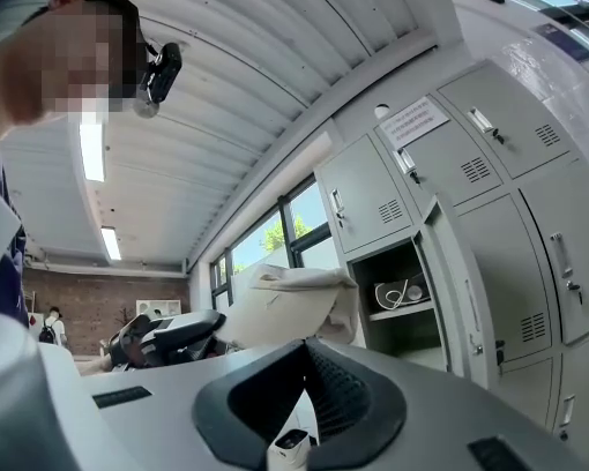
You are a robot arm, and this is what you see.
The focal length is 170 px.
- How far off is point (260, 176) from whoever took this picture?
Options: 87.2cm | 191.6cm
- 191.6cm
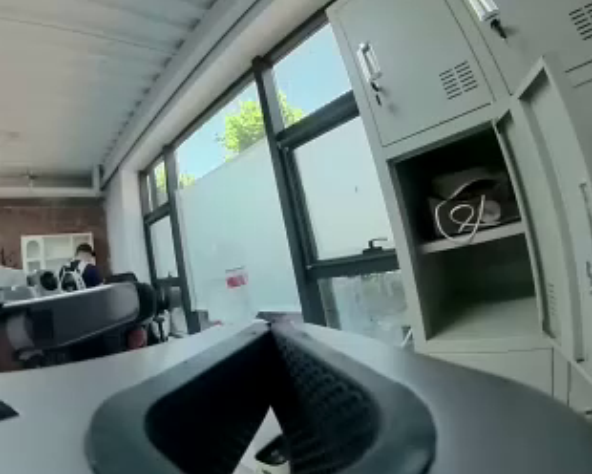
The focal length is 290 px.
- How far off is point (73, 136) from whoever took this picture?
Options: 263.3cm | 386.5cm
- 263.3cm
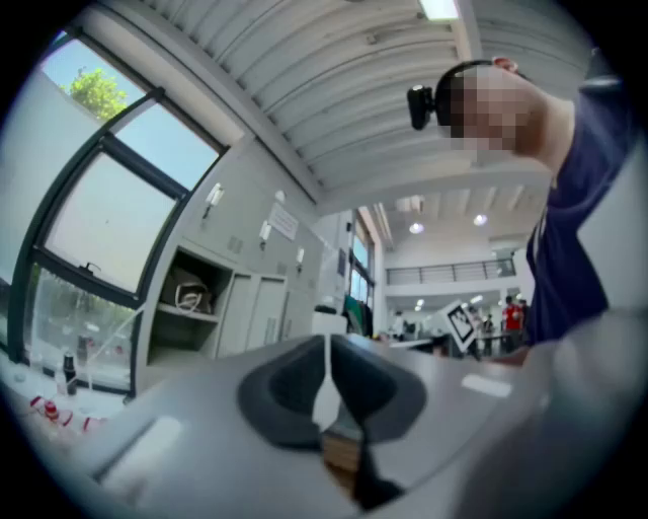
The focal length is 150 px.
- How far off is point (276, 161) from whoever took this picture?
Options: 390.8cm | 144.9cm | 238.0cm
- 144.9cm
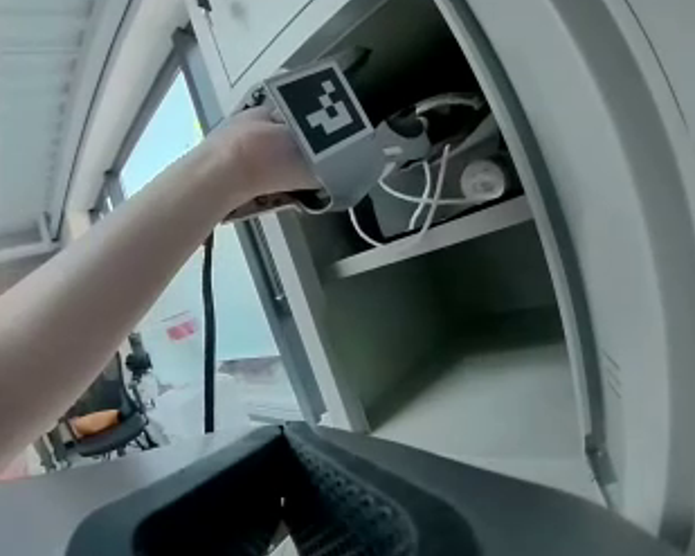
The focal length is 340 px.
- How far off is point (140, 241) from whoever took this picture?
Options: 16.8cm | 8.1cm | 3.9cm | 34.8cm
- 16.8cm
